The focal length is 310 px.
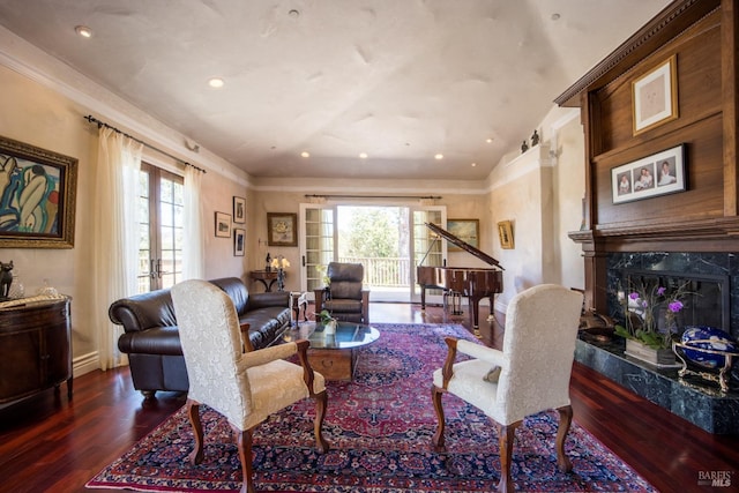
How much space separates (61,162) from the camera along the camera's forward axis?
285 centimetres

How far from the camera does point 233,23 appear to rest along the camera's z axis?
2.84 metres

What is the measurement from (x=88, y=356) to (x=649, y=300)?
5608mm

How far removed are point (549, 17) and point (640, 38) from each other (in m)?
0.86

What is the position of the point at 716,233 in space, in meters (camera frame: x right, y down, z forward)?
(2.65, -0.10, 2.40)

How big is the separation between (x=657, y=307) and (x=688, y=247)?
2.52ft

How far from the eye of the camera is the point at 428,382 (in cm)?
291

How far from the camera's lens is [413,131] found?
5.30 meters

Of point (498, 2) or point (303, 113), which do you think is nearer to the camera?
point (498, 2)

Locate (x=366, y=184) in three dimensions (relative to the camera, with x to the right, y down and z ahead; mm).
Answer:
(-67, -1448, 7281)

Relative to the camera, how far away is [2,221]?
2428 millimetres

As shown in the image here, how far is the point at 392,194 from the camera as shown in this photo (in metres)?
7.30

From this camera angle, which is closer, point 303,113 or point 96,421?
point 96,421

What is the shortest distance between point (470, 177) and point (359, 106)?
3.59m

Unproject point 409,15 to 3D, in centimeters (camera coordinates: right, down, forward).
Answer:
(38, -220, 299)

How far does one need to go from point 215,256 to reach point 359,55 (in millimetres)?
4015

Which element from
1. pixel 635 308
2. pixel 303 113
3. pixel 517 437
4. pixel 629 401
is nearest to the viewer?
pixel 517 437

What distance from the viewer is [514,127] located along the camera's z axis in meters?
5.19

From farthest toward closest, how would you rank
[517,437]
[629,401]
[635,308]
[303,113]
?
1. [303,113]
2. [635,308]
3. [629,401]
4. [517,437]

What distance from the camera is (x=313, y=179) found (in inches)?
286

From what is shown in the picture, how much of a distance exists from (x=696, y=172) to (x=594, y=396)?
199cm

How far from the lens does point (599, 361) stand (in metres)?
3.14
